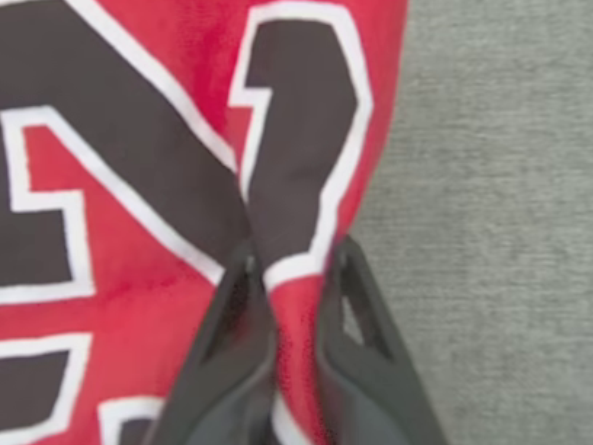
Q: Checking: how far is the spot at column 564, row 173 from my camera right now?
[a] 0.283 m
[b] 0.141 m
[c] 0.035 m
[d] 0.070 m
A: b
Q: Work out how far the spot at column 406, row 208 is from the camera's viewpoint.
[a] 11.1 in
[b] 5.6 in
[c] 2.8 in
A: b
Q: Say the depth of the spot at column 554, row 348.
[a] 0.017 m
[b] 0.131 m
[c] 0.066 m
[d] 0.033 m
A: b
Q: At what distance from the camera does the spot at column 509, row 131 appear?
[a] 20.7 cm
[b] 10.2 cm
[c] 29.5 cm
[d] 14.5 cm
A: d
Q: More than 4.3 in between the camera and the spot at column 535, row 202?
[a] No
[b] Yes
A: b
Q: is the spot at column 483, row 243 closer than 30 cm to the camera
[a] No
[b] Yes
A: b
